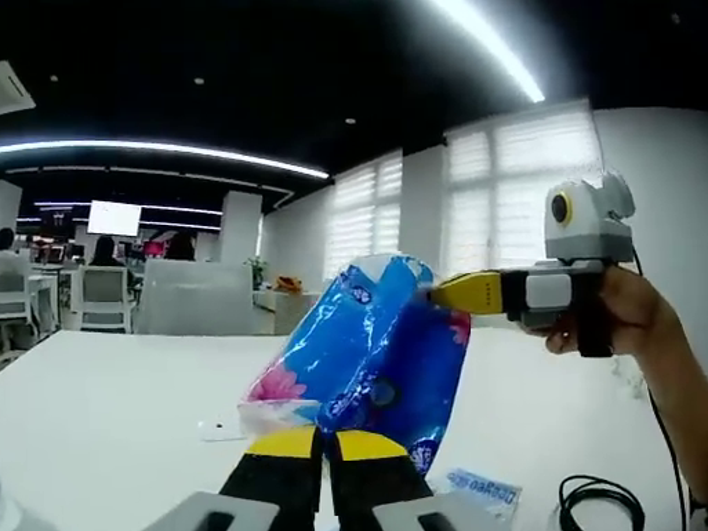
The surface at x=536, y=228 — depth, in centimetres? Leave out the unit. 201.9
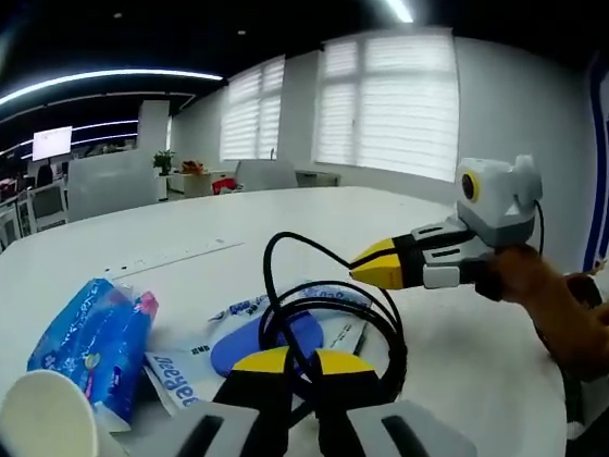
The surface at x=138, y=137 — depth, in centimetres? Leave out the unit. 381.0
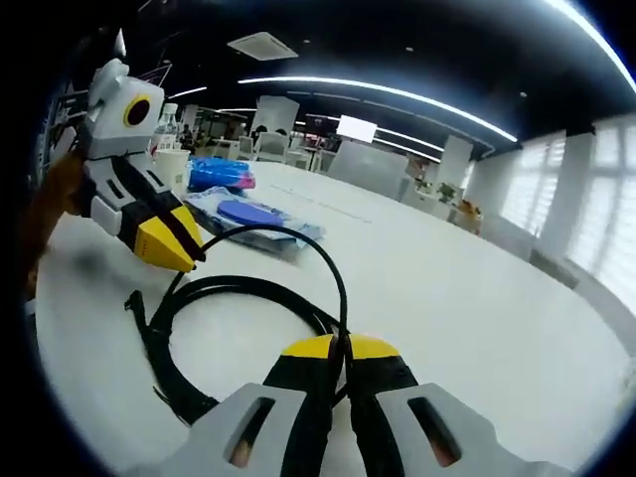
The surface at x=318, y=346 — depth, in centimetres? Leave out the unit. 9.5
